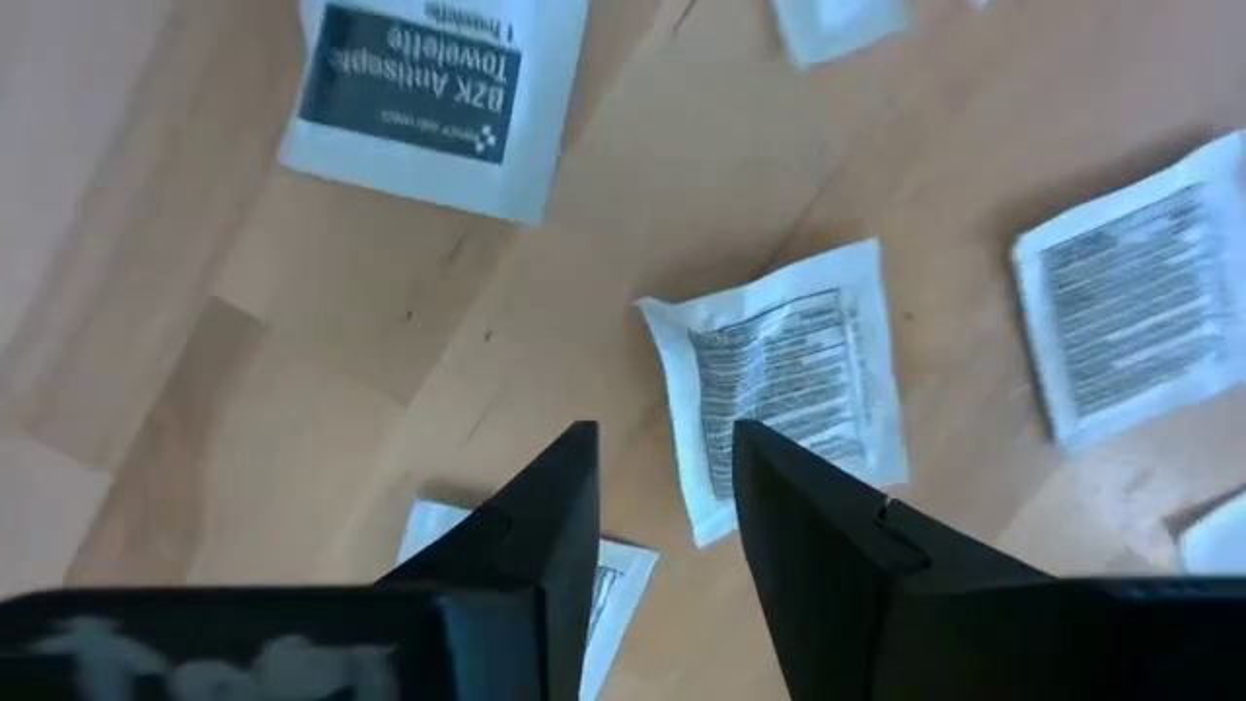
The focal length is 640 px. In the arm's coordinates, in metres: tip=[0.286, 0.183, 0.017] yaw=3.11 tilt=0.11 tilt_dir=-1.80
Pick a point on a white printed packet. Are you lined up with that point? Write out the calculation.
White printed packet: pixel (783, 386)
Spot straight below the gripper: (667, 405)
Gap right in the picture: about 0.025 m
Gap up in the picture: about 0.004 m
Picture right, in the arm's axes = (cos(yaw), sin(yaw)) = (cos(3.11), sin(3.11)) = (-1.000, 0.032)
Picture up, in the arm's axes = (-sin(yaw), cos(yaw)) = (-0.032, -1.000)
Move = gap right * picture right + gap up * picture up = 0.025 * (-1.000, 0.032) + 0.004 * (-0.032, -1.000) = (-0.025, -0.003) m
Target = tip + move = (0.286, 0.183) + (-0.025, -0.003) = (0.261, 0.180) m
Length of the move = sqrt((-0.025)^2 + (-0.003)^2) = 0.025 m
Lined up (within 0.02 m)? 0.025 >= 0.02, so no
